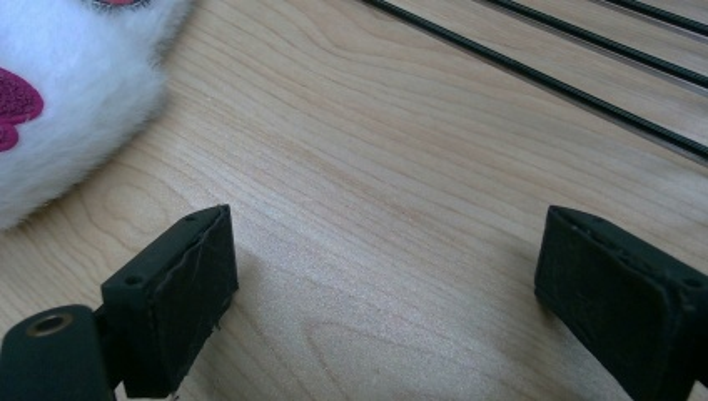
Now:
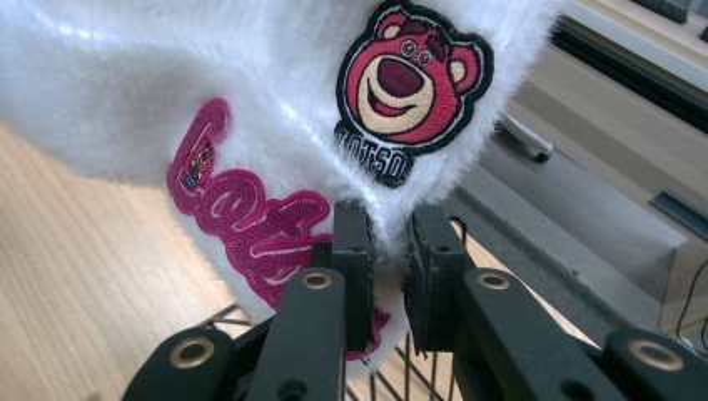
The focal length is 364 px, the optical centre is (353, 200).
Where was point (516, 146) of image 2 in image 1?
out of view
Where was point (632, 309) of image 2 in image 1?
out of view
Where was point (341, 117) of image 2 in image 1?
out of view
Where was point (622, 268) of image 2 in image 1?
out of view
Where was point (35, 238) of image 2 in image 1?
out of view
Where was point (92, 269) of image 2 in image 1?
out of view
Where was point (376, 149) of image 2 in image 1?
out of view
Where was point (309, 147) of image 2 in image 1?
out of view
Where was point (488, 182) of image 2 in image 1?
out of view
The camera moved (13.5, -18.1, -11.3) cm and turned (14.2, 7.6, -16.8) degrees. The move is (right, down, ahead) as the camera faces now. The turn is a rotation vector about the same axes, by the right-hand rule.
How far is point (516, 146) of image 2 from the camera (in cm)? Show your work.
Match in image 1: out of view, so can't triangulate
Estimated depth ≈ 180.4 cm
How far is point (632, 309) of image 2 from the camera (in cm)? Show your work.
Match in image 1: out of view, so can't triangulate
Estimated depth ≈ 129.4 cm
